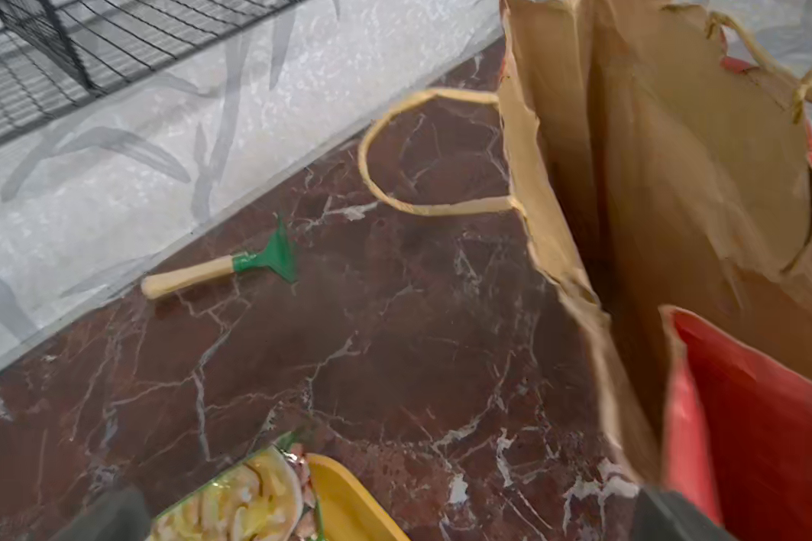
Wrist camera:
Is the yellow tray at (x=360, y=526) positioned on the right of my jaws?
nope
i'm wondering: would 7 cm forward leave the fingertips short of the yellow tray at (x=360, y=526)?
yep
